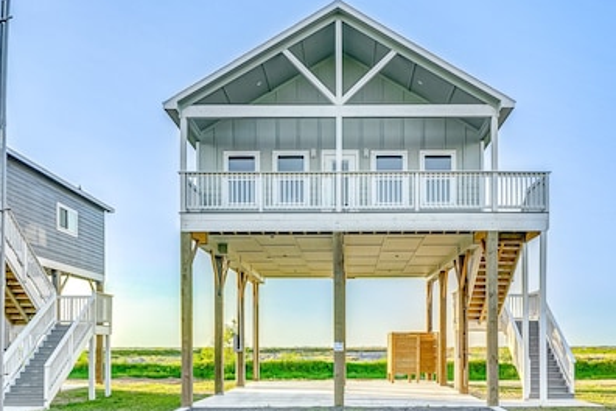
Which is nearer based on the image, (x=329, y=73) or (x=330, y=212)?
(x=330, y=212)

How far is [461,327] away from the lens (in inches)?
764

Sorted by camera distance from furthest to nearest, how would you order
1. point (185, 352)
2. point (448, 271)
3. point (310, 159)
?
1. point (448, 271)
2. point (310, 159)
3. point (185, 352)

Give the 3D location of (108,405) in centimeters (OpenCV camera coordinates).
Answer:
(-490, 492, 1730)

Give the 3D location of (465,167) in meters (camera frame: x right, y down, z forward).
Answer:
(4.10, -0.99, 18.02)

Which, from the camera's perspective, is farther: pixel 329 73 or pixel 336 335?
pixel 329 73

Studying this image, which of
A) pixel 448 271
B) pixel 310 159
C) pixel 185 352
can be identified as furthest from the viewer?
pixel 448 271

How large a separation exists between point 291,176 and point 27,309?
8236 mm

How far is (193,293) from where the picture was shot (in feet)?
51.7

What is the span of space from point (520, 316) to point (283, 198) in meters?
8.21

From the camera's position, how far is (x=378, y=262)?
21555 millimetres

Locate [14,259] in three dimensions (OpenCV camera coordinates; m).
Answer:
(-7.14, 1.32, 17.42)

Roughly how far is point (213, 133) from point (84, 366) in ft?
78.1

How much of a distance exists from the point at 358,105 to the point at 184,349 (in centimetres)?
697

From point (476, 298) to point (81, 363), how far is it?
26.2 m

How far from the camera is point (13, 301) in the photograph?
59.8ft

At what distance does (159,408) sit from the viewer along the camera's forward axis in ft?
53.3

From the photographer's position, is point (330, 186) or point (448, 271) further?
point (448, 271)

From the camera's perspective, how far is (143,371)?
34129 mm

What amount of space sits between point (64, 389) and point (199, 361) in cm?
1260

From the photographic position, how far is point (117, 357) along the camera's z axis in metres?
51.5

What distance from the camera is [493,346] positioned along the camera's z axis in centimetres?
1506

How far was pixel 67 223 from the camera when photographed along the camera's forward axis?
25702mm
